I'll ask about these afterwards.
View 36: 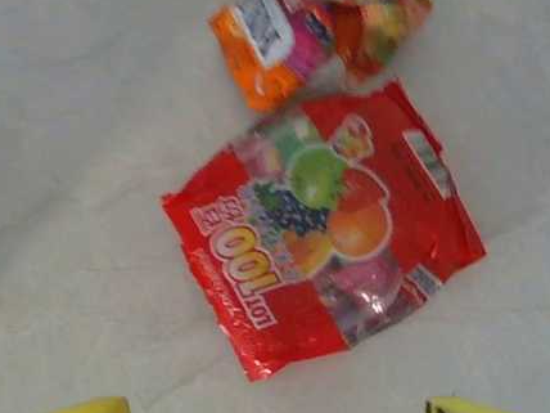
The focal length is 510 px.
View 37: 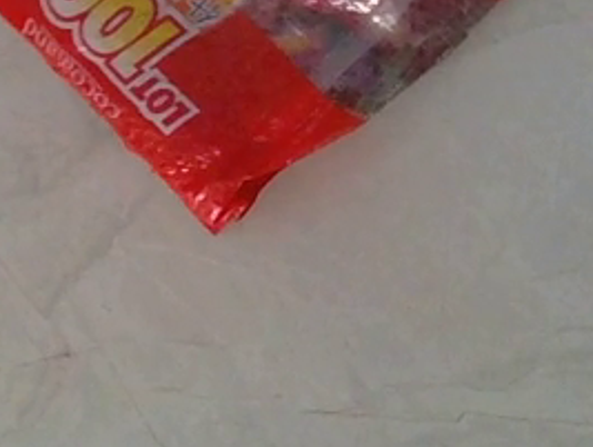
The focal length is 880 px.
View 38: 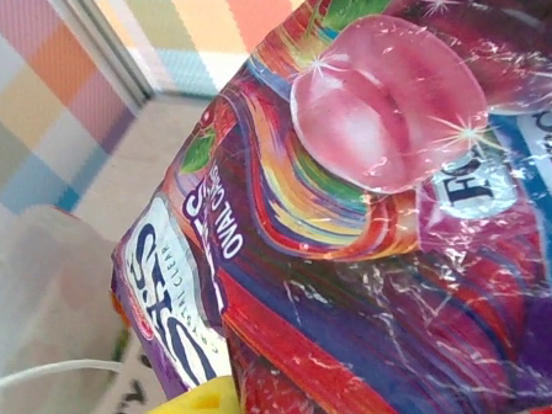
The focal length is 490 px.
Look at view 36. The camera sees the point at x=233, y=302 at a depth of 0.290 metres.
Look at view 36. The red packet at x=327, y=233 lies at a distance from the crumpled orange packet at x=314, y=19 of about 0.141 metres.
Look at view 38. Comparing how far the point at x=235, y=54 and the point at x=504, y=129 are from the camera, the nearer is the point at x=504, y=129.
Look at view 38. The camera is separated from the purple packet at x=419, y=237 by 0.070 metres.
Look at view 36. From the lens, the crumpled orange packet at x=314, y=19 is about 0.331 metres away.
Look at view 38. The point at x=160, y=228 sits 0.127 metres from the camera.
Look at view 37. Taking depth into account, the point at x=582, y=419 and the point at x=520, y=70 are 0.103 metres apart.
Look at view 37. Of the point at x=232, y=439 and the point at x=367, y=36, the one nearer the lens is the point at x=367, y=36.
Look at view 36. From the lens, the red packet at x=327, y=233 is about 0.293 metres away.
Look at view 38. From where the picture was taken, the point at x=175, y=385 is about 0.118 metres away.
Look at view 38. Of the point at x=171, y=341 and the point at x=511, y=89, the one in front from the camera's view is the point at x=511, y=89.
